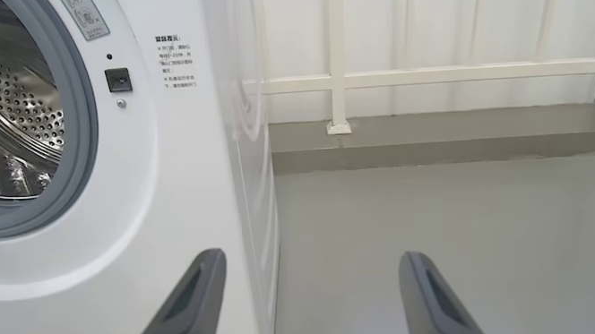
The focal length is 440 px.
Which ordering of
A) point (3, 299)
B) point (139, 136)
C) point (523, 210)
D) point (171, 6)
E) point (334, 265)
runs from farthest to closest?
1. point (523, 210)
2. point (334, 265)
3. point (3, 299)
4. point (139, 136)
5. point (171, 6)

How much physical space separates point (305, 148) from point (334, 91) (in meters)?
0.167

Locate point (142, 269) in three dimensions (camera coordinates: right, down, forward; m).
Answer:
(-0.172, 0.114, 0.485)

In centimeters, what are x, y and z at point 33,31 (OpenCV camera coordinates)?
(-22.9, -11.7, 38.5)

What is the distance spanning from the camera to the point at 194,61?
385mm

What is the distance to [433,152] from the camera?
1222 mm

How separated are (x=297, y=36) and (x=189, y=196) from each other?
0.842 m

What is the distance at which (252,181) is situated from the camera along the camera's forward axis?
1.834 feet

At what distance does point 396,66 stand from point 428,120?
199 mm

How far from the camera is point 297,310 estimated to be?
0.742m

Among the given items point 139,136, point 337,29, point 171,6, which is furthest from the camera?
point 337,29

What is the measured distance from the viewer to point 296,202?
108.1 centimetres

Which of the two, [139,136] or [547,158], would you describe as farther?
[547,158]

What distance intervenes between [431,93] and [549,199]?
0.480 meters

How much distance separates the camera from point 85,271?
497 millimetres

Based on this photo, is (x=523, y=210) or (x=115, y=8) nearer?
(x=115, y=8)

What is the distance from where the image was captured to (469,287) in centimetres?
75.9

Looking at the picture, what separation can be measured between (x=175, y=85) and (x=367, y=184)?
810 mm

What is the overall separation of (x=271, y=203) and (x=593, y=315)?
0.545 metres

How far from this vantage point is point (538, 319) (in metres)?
0.679

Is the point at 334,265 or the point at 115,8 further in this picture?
the point at 334,265

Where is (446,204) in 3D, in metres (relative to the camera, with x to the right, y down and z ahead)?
(0.345, 0.088, 1.020)

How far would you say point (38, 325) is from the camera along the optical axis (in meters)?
0.526
